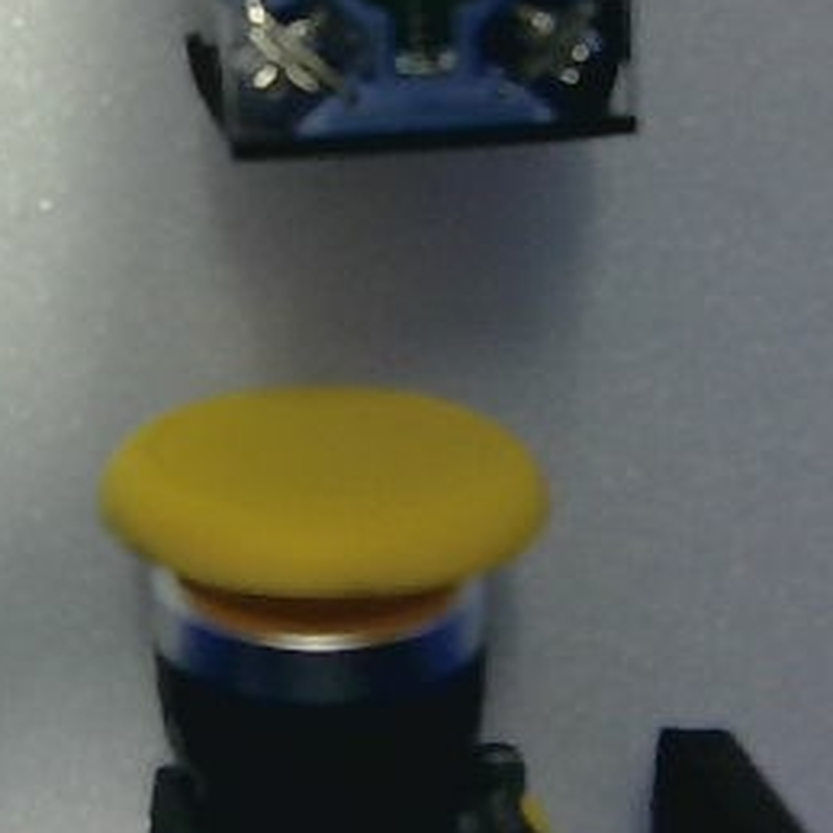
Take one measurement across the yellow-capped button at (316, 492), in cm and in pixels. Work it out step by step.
True size ≈ 4.1 cm
Endpoints: (104, 492), (545, 492)
Size in the image = 545 − 104 = 441 px
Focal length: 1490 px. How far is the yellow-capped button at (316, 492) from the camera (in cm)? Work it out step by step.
Distance from the camera = focal length × true size / size in the image = 1490 × 4.1 / 441 = 13.9 cm
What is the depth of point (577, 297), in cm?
15.0
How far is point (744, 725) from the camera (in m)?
0.157
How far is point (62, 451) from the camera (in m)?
0.152
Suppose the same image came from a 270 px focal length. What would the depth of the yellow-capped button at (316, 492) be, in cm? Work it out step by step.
Distance from the camera = focal length × true size / size in the image = 270 × 4.1 / 441 = 2.5 cm
